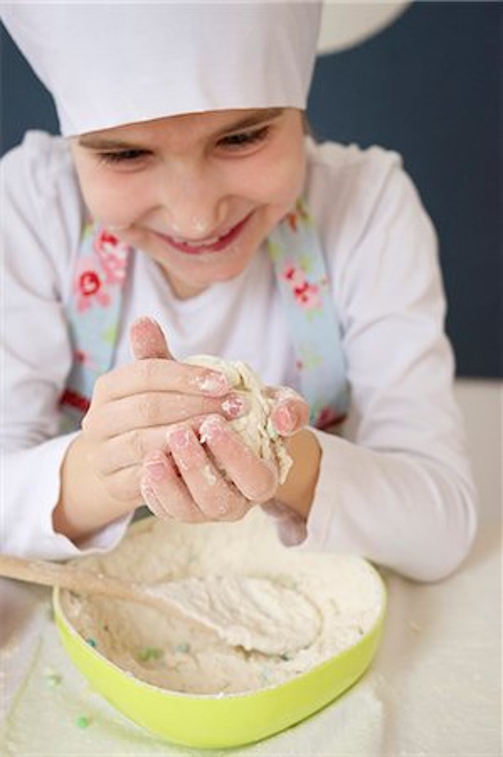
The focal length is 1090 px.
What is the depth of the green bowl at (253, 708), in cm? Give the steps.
Edge pixels: (55, 623), (386, 604)
Real span ≈ 20.1 cm
Apparent span = √((386 − 55)² + (623 − 604)²) = 332 px
Depth = focal length × real span / apparent span = 1090 × 20.1 / 332 = 66.0 cm
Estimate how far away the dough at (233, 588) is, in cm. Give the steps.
Edge pixels: (63, 613), (385, 588)
Real span ≈ 22.9 cm
Apparent span = √((385 − 63)² + (613 − 588)²) = 323 px
Depth = focal length × real span / apparent span = 1090 × 22.9 / 323 = 77.3 cm
